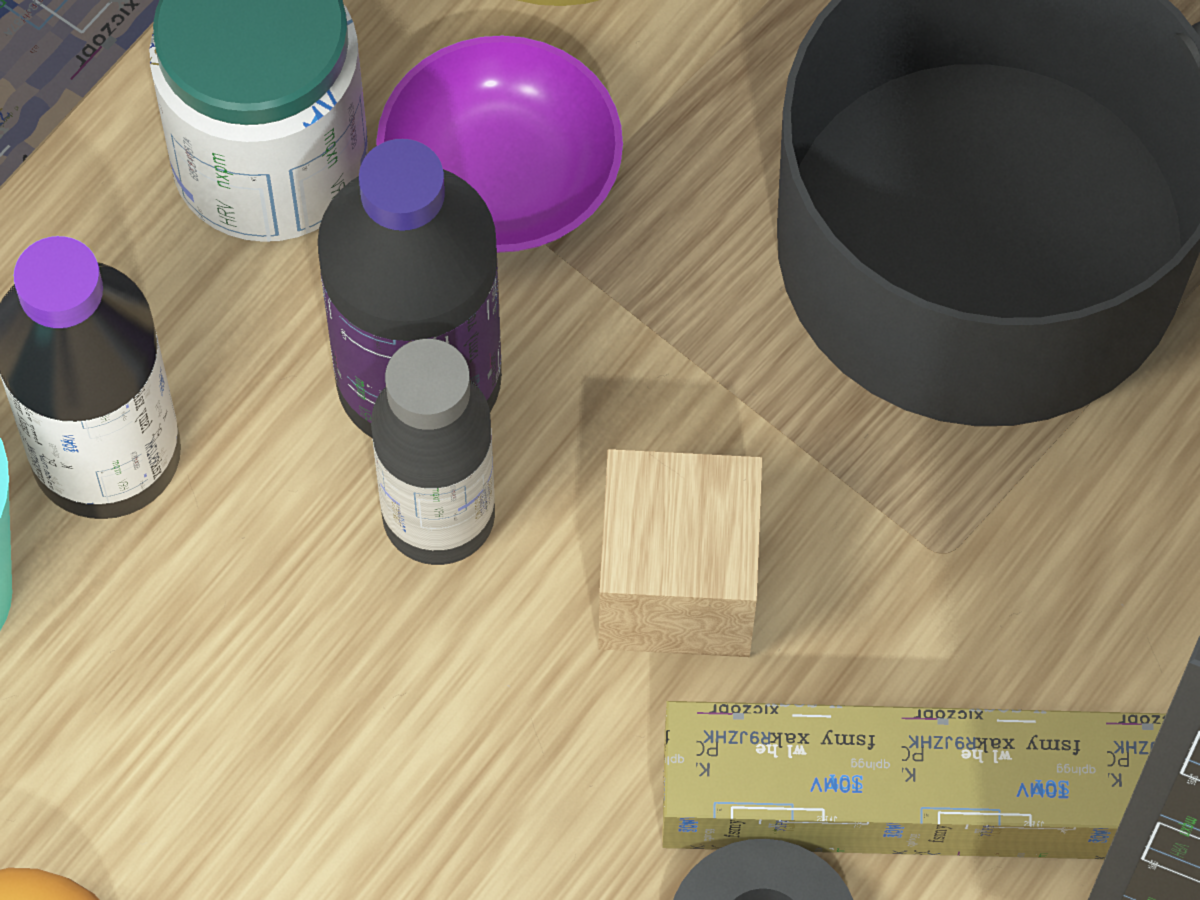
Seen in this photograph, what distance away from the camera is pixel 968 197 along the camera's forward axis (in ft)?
4.88

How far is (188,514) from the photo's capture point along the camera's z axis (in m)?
1.43

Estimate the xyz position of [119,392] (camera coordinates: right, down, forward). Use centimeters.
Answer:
(-17.5, -2.1, 134.1)

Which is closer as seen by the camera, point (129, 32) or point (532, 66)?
point (532, 66)

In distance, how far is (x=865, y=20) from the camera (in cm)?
145.1

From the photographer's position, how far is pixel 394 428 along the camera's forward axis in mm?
1336

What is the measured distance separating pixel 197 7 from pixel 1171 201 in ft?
1.31

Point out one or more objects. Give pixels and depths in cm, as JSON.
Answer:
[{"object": "block", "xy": [679, 553], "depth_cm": 136.4}]

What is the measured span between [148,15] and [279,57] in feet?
3.52

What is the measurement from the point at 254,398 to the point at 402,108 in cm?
13.4

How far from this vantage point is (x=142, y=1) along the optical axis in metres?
2.44

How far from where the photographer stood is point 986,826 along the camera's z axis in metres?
1.34

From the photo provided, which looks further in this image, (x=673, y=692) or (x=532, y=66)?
(x=532, y=66)

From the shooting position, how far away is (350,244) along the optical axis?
52.48 inches

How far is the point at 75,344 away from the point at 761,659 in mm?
290

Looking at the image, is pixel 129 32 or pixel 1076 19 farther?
pixel 129 32

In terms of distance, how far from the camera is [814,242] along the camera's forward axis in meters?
1.39

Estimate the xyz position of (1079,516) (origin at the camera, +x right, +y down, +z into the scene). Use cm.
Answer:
(18.6, 2.6, 143.4)
